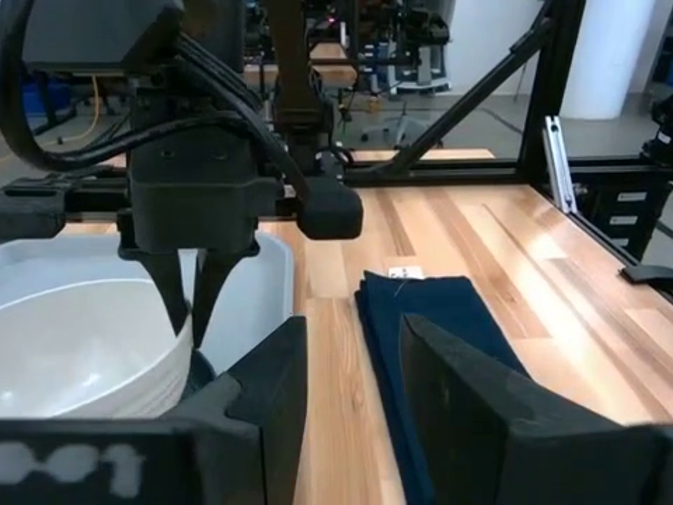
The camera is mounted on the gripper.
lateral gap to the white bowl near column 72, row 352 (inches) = left 7.1
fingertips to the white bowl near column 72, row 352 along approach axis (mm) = 173
